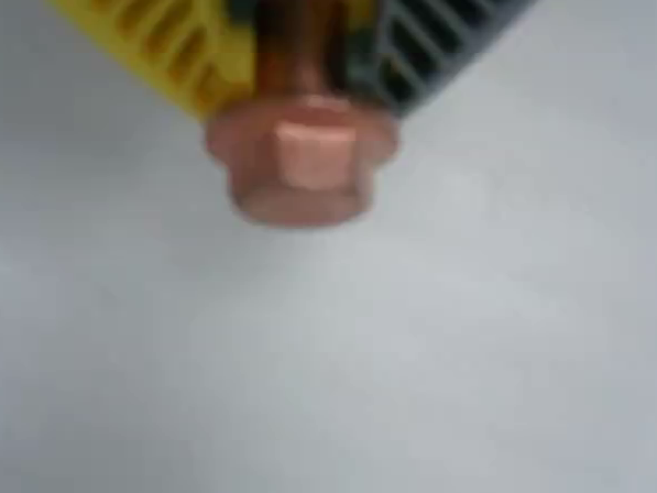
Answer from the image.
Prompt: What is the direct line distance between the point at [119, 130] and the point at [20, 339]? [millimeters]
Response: 80 millimeters.

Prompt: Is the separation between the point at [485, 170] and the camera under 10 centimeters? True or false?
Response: False.

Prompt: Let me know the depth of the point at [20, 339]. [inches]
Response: 6.2 inches.

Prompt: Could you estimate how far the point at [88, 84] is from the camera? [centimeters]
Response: 18.9 centimeters.

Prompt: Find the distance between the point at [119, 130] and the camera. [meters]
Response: 0.184 meters.

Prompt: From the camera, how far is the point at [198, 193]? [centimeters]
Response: 17.7 centimeters.

